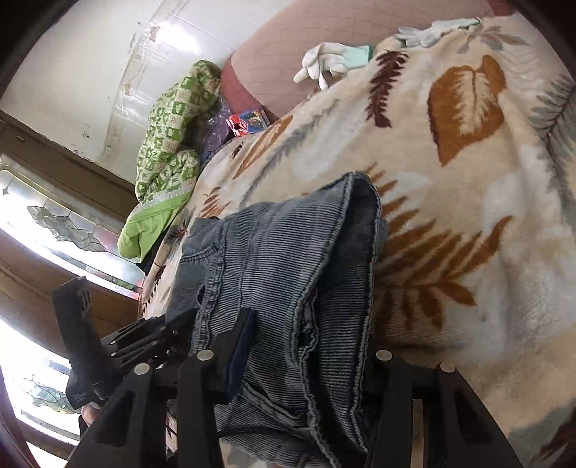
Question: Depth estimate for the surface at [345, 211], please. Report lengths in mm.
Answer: 108 millimetres.

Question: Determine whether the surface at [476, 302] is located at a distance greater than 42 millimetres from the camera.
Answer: Yes.

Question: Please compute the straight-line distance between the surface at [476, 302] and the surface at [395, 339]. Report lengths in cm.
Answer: 5.2 centimetres.

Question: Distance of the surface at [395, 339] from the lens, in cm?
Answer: 11.0 centimetres.

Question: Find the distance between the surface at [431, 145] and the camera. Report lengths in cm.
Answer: 14.0 centimetres.

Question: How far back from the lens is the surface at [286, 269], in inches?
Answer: 4.6 inches.

